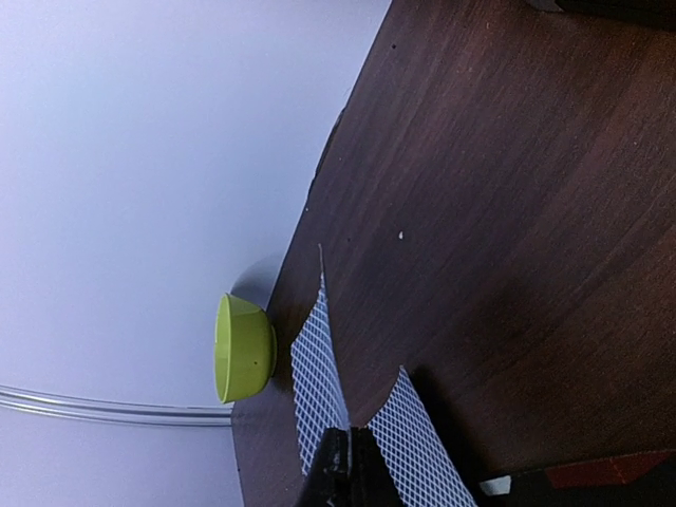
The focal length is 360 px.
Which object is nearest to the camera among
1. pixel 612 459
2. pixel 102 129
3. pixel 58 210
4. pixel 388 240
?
pixel 612 459

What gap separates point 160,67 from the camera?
218 millimetres

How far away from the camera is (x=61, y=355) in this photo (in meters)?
0.386

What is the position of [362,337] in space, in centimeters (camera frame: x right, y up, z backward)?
(1.1, -4.9, -20.0)

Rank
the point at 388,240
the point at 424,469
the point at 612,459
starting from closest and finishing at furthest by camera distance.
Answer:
the point at 612,459 → the point at 424,469 → the point at 388,240

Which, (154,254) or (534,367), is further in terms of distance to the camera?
(154,254)

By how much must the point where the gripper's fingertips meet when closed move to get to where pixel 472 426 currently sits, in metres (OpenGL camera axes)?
(0.048, -0.012, -0.028)

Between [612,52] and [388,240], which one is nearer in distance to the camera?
[612,52]

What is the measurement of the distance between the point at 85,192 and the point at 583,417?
1.203 feet

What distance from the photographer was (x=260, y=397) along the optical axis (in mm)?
380

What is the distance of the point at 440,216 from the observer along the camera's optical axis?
0.507 feet

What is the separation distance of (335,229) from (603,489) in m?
0.218

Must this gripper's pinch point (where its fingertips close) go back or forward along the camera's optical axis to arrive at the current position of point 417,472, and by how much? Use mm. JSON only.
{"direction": "forward", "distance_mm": 31}

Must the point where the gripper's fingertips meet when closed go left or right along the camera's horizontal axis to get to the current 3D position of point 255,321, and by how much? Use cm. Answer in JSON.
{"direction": "left", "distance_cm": 8.3}

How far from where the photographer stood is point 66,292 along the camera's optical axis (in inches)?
12.74

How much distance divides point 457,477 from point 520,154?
12.1 cm

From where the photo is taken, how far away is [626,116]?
0.079 m

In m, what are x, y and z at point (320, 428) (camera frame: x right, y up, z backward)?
(-0.009, -0.067, -0.125)

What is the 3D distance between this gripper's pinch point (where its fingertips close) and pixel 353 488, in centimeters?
2.6

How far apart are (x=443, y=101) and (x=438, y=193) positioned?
0.047 meters

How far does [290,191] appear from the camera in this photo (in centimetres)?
31.0

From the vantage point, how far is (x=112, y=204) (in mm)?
279

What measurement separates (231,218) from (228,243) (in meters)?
0.030

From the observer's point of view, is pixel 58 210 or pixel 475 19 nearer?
pixel 475 19

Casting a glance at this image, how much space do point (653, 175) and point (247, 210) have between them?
30.0cm

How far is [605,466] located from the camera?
0.224 feet

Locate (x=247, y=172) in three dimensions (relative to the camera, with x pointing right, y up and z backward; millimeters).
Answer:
(-81, 66, -293)
